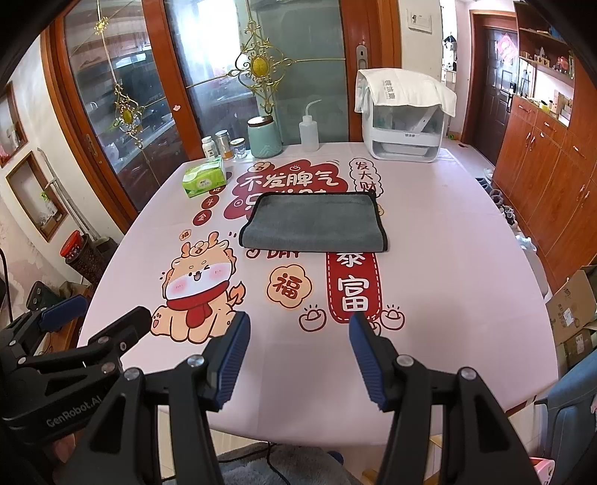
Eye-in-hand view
The spot at [257, 306] lies at roughly 38.9 centimetres from the camera.
Looking at the spot at [259, 262] and the spot at [459, 123], what sits nearer the lens is the spot at [259, 262].
Measured from the camera, the spot at [434, 191] is 53.8 centimetres away.
From the viewpoint of this photo, the spot at [189, 194] is 64.2 centimetres away.
Along the camera's viewing axis, the spot at [118, 314] is 40.6 centimetres out.
In this image, the depth of the spot at [164, 297] is roughly 42.4 centimetres.
